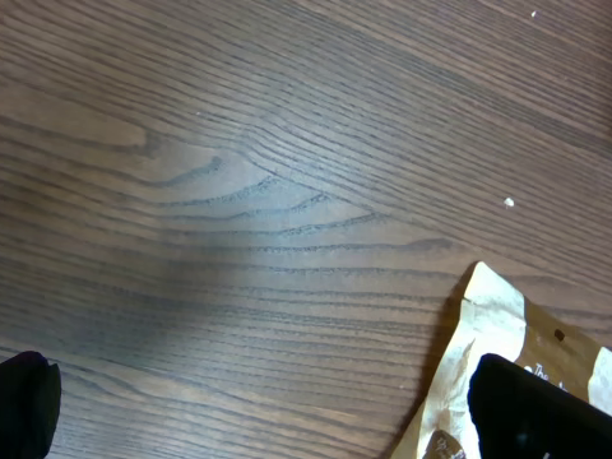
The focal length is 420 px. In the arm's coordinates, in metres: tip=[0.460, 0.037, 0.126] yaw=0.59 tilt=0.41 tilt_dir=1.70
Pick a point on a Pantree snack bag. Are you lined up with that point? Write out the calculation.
Pantree snack bag: pixel (508, 329)
Where the gripper would land: (201, 271)
Gap right in the image ~ 0.196 m
Gap up in the image ~ -0.042 m
Image right, in the arm's axes = (cos(yaw), sin(yaw)) = (cos(0.59), sin(0.59)) = (0.831, 0.556)
Image up, in the arm's axes = (-sin(yaw), cos(yaw)) = (-0.556, 0.831)
Move = gap right * image right + gap up * image up = 0.196 * (0.831, 0.556) + (-0.042) * (-0.556, 0.831) = (0.186, 0.074) m
Goal = tip + move = (0.460, 0.037) + (0.186, 0.074) = (0.646, 0.111) m
Distance to move = sqrt(0.186**2 + 0.074**2) = 0.200 m
Lined up (within 0.02 m)? 0.200 >= 0.02, so no
